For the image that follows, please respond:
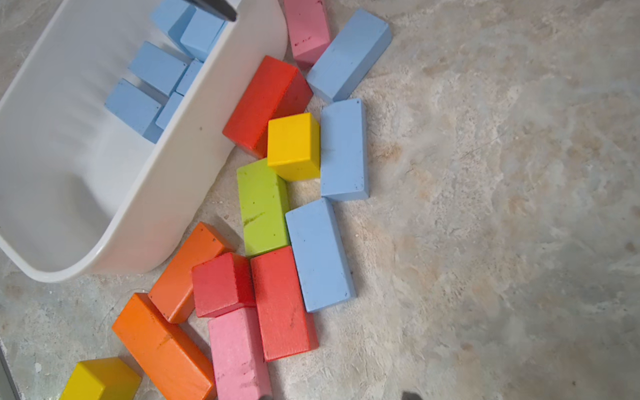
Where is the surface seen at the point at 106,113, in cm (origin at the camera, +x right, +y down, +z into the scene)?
(-19.2, -7.2, 32.0)

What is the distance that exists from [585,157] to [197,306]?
24.0 centimetres

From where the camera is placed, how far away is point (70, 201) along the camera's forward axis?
0.993 ft

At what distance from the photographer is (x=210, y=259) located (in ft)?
0.695

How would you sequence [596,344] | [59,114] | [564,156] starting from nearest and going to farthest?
[596,344], [564,156], [59,114]

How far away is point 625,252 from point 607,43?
11.8 centimetres

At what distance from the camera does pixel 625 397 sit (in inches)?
5.79

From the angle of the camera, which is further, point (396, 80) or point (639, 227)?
point (396, 80)

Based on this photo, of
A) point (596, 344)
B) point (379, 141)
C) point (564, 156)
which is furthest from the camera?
point (379, 141)

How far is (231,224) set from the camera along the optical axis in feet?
0.825

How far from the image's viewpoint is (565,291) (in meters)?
0.168

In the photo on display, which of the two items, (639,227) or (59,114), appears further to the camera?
(59,114)

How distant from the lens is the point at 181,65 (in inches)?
10.77

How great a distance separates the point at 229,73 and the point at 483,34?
0.560 feet

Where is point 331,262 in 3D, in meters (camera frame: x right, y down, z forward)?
(0.007, 0.036, 0.202)

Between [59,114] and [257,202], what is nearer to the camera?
[257,202]

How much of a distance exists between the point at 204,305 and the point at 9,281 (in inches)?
9.45

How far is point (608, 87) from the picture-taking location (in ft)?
0.620

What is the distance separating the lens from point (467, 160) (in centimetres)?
20.5

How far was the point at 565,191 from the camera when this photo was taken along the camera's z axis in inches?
7.13

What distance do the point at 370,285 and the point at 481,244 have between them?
0.226 ft

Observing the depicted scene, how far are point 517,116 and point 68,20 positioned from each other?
0.341 meters

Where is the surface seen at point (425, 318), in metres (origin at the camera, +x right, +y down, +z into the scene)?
(0.061, 0.064, 0.188)
